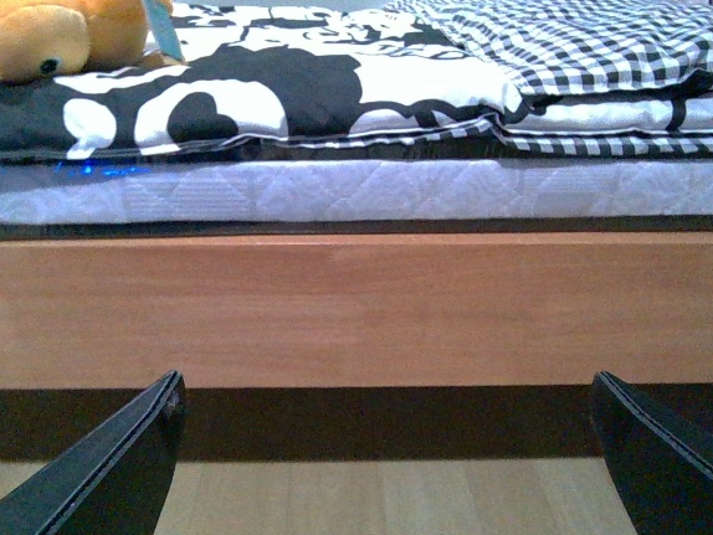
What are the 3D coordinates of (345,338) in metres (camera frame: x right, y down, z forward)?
(-0.009, 0.063, 0.435)

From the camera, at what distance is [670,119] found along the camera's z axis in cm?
40.6

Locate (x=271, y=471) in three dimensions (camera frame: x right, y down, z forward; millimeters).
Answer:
(-117, 281, 670)

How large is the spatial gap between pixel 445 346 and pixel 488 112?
203mm

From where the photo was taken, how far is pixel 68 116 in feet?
1.212

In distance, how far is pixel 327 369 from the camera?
45.3cm

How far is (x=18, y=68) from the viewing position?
0.394 metres

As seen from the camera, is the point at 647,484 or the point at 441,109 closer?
the point at 647,484

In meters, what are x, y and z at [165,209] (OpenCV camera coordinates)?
(-0.155, -0.047, 0.399)

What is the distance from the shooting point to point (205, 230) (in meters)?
0.408

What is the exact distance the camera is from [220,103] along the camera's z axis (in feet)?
1.237

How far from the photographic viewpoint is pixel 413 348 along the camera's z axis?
44.5 centimetres

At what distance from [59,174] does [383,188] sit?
0.255 meters

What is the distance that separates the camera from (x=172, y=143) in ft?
1.231

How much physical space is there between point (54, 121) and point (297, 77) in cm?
18.9

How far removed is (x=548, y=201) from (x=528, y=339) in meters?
0.123

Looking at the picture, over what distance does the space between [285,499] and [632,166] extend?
0.551 metres

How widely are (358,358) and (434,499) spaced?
1.022 feet

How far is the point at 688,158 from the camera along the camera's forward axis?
0.422 m

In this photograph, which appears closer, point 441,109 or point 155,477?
point 155,477
